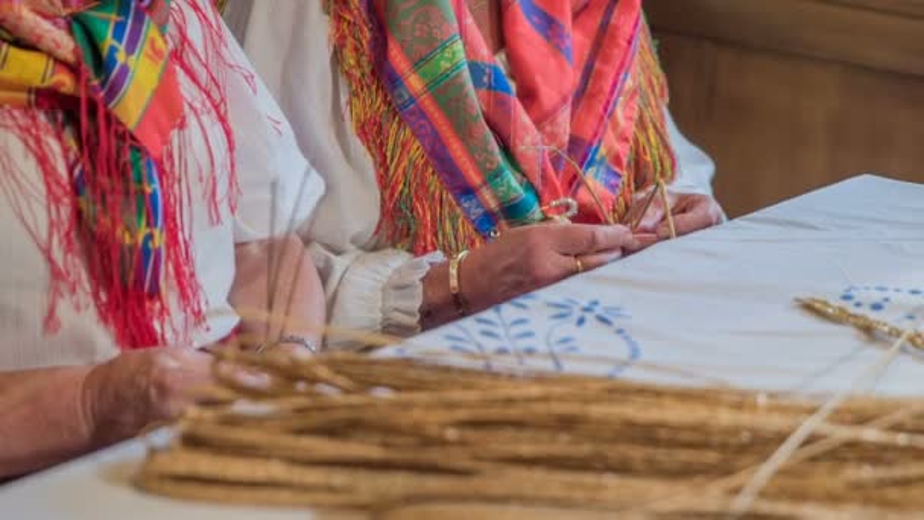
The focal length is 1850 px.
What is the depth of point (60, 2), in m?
1.37
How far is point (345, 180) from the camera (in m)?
1.67
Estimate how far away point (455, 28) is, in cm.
169.1
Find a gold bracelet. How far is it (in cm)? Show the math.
Position in the image: (456, 285)
Edges: (456, 256), (459, 315)
Size in the image = √((459 − 456)² + (315 − 256)²) = 59 px
Real size ≈ 5.3 cm
Depth = focal length × real size ÷ size in the image = 1850 × 5.3 ÷ 59 = 166.2 cm
